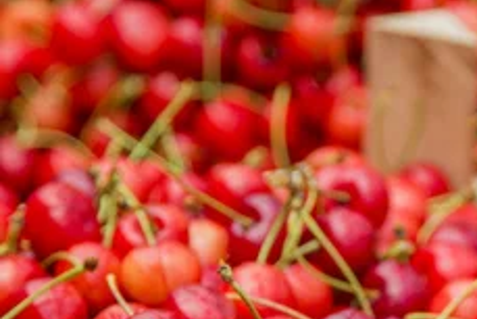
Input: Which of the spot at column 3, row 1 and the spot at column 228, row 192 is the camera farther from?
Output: The spot at column 3, row 1.
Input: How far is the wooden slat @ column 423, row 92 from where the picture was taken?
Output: 64.1 cm.
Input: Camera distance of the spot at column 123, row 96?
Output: 69.4 cm.
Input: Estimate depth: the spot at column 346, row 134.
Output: 68.0 cm.
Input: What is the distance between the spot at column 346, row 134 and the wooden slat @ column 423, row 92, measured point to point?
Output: 4.7 cm.
